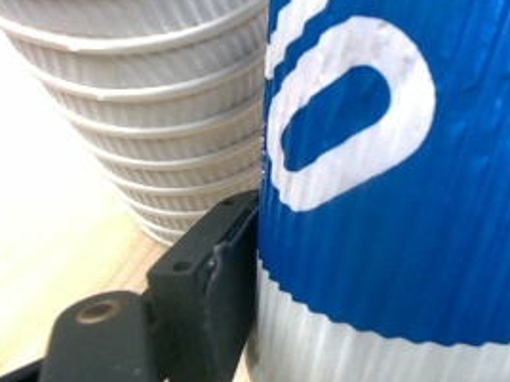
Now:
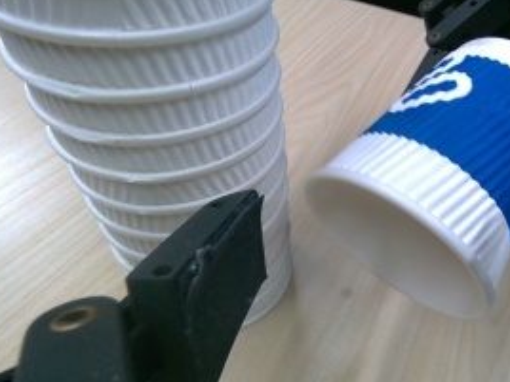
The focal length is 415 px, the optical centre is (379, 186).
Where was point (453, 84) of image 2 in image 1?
moved
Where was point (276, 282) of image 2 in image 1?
hidden
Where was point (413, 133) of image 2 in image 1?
moved
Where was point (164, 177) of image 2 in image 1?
[120, 46]
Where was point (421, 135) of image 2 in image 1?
moved
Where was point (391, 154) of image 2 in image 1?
moved
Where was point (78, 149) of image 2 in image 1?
out of view
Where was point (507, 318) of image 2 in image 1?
out of view
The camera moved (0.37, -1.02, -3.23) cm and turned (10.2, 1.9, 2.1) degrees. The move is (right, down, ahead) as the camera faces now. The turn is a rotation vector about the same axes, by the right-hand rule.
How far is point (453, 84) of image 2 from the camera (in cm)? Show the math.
In image 1: it moved, so can't triangulate
Estimated depth ≈ 14.6 cm
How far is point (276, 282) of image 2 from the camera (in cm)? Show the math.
In image 1: hidden, so can't triangulate
Estimated depth ≈ 21.0 cm
